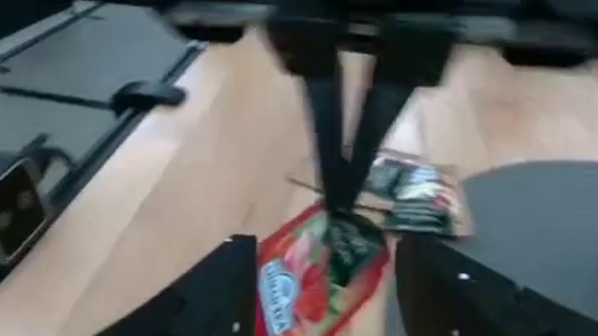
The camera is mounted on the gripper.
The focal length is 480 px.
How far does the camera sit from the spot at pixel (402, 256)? 103 millimetres
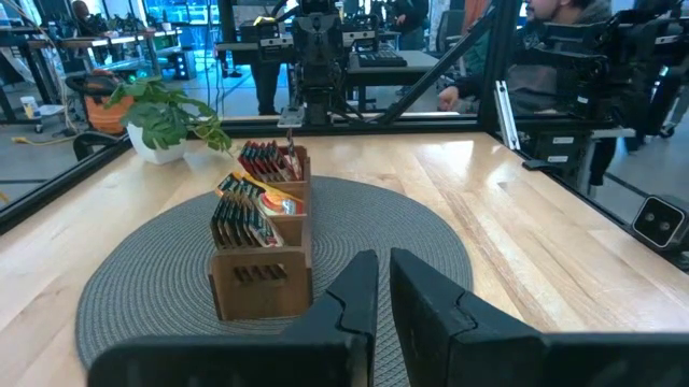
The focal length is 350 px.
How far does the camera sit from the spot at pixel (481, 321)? 62 millimetres
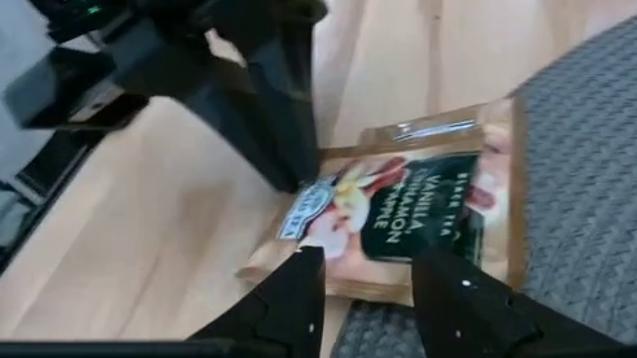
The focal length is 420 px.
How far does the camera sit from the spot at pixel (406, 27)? 214 millimetres
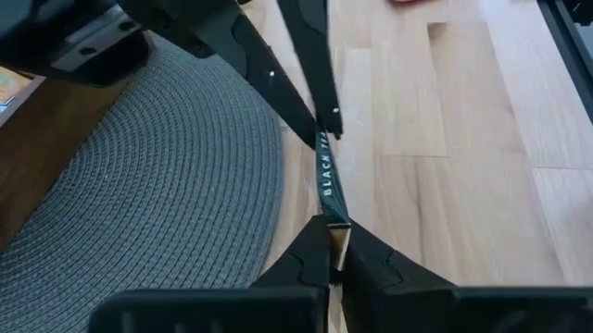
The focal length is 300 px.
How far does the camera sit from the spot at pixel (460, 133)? 202 millimetres
